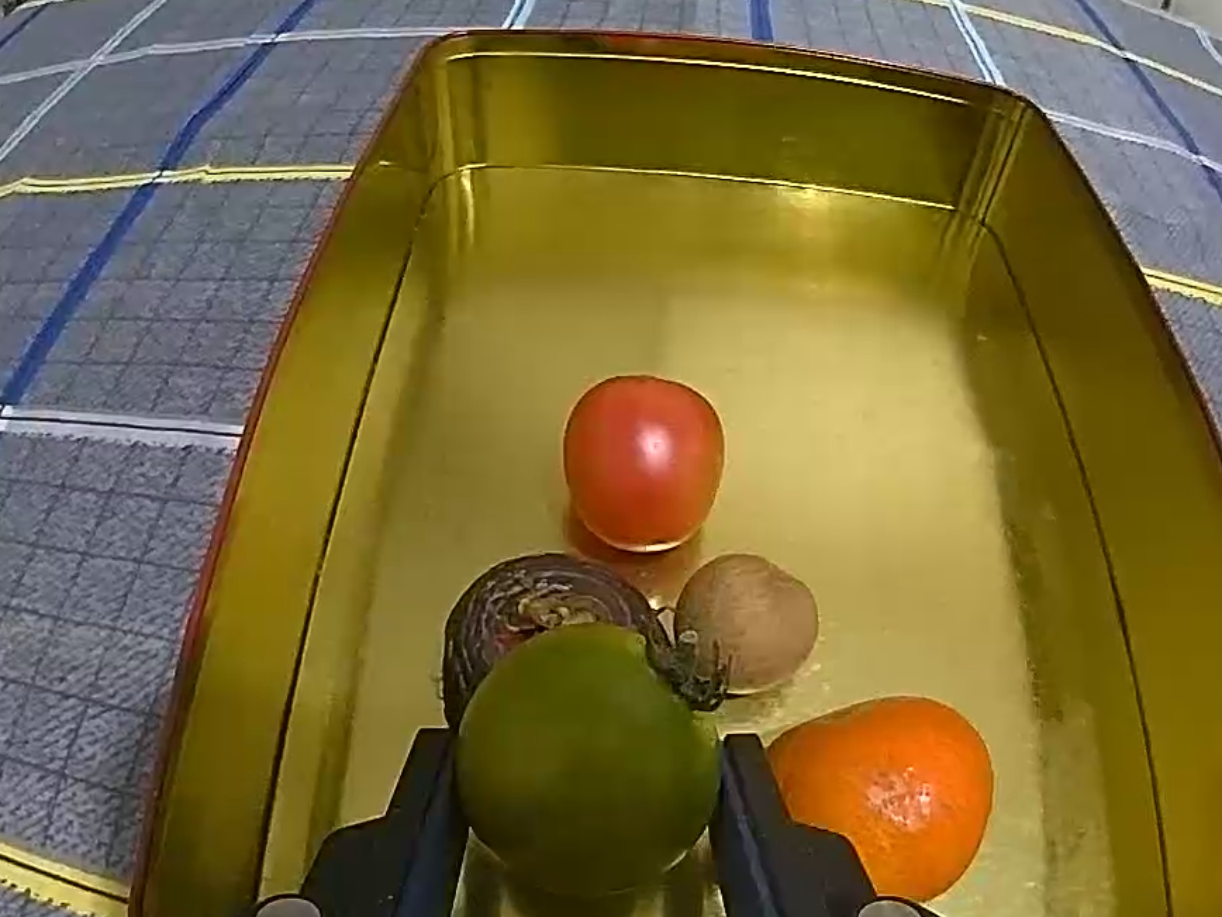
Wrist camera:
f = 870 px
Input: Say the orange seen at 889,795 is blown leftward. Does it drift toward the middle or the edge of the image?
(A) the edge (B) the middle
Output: B
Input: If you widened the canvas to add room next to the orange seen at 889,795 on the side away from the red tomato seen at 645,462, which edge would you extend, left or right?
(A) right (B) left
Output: A
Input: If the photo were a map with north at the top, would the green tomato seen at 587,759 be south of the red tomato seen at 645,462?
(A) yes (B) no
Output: A
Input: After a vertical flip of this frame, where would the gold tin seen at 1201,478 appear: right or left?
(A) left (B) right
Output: B
